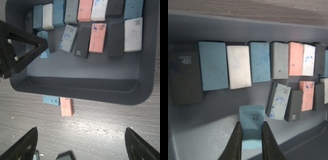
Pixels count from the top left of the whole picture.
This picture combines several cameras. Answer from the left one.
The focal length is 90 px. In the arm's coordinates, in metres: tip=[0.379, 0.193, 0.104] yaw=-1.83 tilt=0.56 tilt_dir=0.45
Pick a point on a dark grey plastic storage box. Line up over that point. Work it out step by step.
Dark grey plastic storage box: pixel (84, 89)
Where the gripper would land: (100, 105)
Gap right in the image ≈ -0.032 m
Gap up in the image ≈ 0.029 m
Image right, in the arm's axes = (cos(yaw), sin(yaw)) = (cos(-1.83), sin(-1.83)) = (-0.256, -0.967)
Image up, in the arm's axes = (-sin(yaw), cos(yaw)) = (0.967, -0.256)
Move = gap right × image right + gap up × image up = -0.032 × (-0.256, -0.967) + 0.029 × (0.967, -0.256) = (0.036, 0.024) m
Target = tip + move = (0.379, 0.193) + (0.036, 0.024) = (0.415, 0.217) m
Distance to move = √(0.036² + 0.024²) = 0.043 m
Lined up to begin with (within 0.02 m)? 0.043 ≥ 0.02, so no
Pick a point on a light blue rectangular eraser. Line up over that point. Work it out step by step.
Light blue rectangular eraser: pixel (45, 54)
Where the gripper would land: (100, 105)
Gap right in the image ≈ -0.104 m
Gap up in the image ≈ 0.093 m
Image right, in the arm's axes = (cos(yaw), sin(yaw)) = (cos(-1.83), sin(-1.83)) = (-0.256, -0.967)
Image up, in the arm's axes = (-sin(yaw), cos(yaw)) = (0.967, -0.256)
Move = gap right × image right + gap up × image up = -0.104 × (-0.256, -0.967) + 0.093 × (0.967, -0.256) = (0.117, 0.077) m
Target = tip + move = (0.379, 0.193) + (0.117, 0.077) = (0.496, 0.270) m
Distance to move = √(0.117² + 0.077²) = 0.140 m
Lined up to begin with (within 0.02 m)? 0.140 ≥ 0.02, so no
